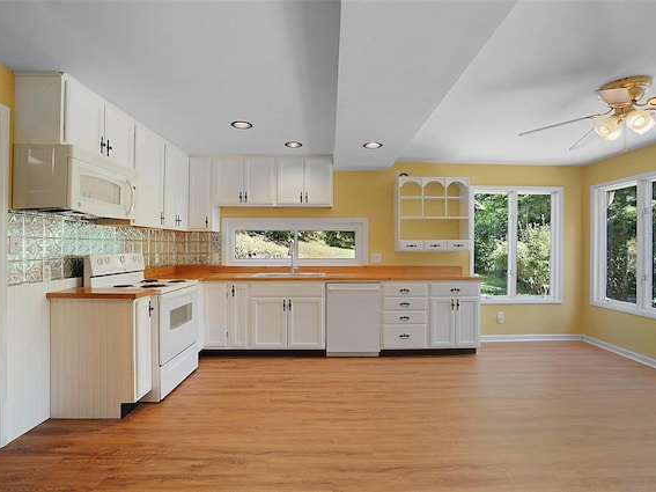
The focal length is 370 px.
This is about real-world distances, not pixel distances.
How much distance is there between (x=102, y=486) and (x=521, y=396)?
276 centimetres

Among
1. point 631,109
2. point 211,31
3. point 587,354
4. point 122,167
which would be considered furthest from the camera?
point 587,354

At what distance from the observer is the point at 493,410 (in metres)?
2.55

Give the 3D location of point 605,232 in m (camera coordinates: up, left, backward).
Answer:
(0.16, -3.28, -4.22)

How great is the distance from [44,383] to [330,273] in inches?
108

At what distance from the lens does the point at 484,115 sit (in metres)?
2.82

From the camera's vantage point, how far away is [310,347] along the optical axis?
3.81m

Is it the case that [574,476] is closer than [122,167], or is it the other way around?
[574,476]

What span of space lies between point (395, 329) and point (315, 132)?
84.0 inches

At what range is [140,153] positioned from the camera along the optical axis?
10.1 ft

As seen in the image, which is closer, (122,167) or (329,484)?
(329,484)

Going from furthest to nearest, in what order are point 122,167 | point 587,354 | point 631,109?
point 587,354
point 122,167
point 631,109

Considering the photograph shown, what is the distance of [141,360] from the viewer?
2.54 metres

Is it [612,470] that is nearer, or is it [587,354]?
[612,470]

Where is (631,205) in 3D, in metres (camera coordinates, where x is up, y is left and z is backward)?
(0.44, -3.28, -3.86)

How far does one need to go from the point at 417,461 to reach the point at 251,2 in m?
2.34

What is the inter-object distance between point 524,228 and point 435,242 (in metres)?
1.31

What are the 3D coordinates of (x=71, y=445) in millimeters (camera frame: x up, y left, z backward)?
(-1156, 1489, -2174)

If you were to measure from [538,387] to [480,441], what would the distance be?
115 centimetres

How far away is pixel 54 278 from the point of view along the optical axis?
99.3 inches

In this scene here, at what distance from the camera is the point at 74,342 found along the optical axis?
2455mm

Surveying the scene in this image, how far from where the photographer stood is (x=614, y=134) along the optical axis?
92.3 inches

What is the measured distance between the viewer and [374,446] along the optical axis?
211cm
